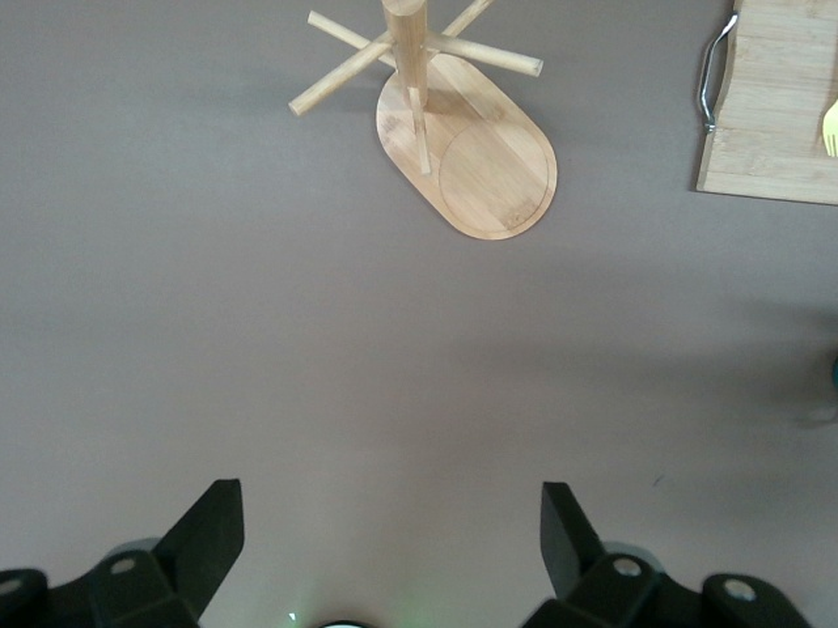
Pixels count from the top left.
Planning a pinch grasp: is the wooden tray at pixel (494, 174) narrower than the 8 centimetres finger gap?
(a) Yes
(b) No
b
